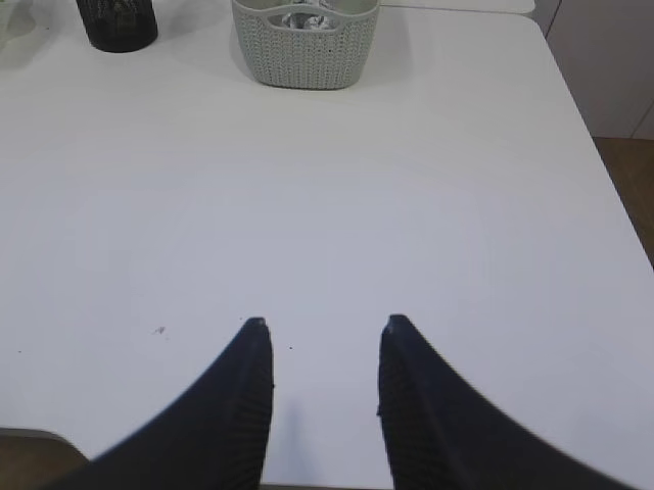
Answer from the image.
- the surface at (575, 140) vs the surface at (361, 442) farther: The surface at (575, 140).
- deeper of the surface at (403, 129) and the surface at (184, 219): The surface at (403, 129).
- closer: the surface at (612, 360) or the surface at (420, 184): The surface at (612, 360).
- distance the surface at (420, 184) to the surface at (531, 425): 22.2 centimeters.
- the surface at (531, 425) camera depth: 32.9 centimeters.
